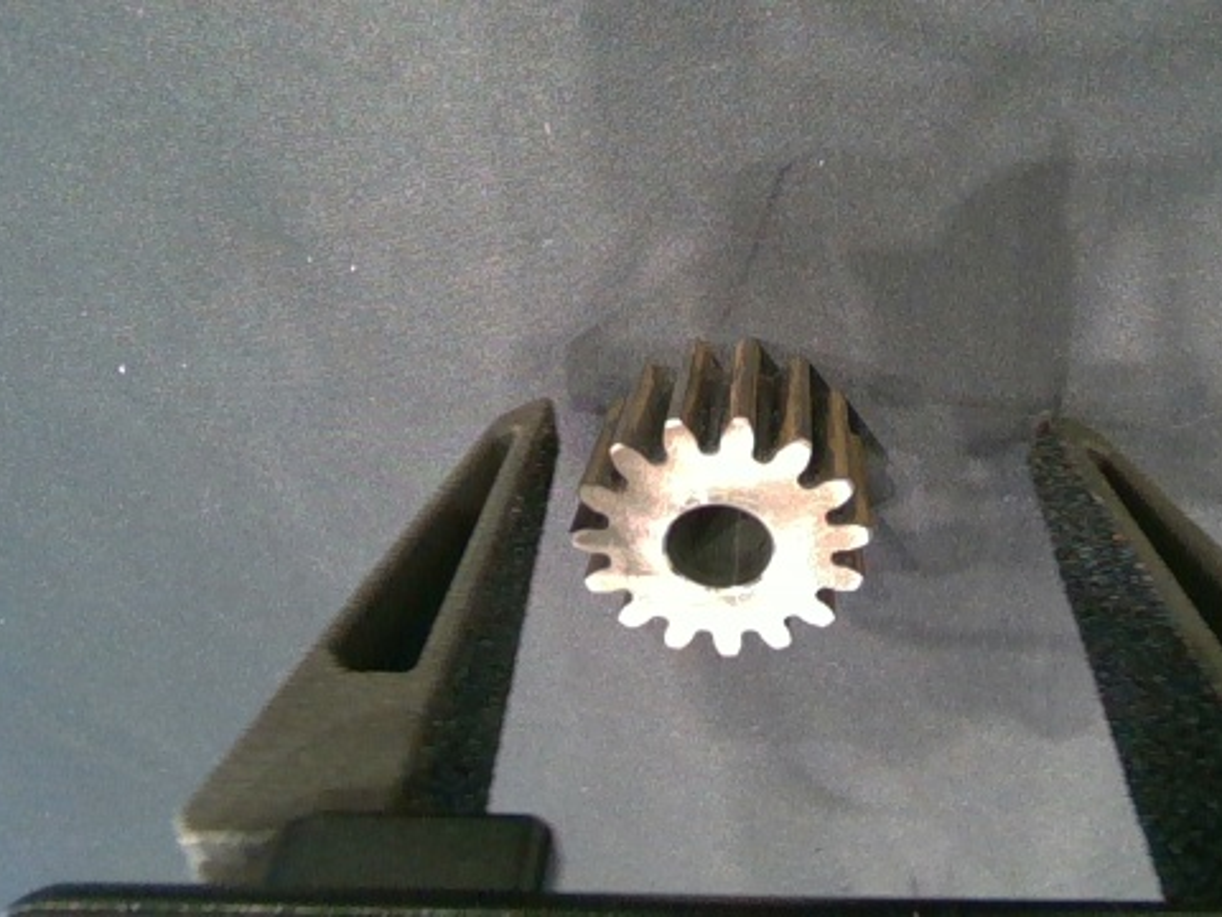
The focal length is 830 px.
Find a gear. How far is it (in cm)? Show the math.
Pixel: (721, 526)
Endpoints: (704, 629), (755, 341)
Apparent size = √((755 - 704)² + (629 - 341)²) = 292 px
True size ≈ 4.3 cm
Distance = focal length × true size / apparent size = 830 × 4.3 / 292 = 12.2 cm
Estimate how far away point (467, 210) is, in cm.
11.8
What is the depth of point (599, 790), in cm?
18.7
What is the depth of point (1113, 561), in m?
0.096
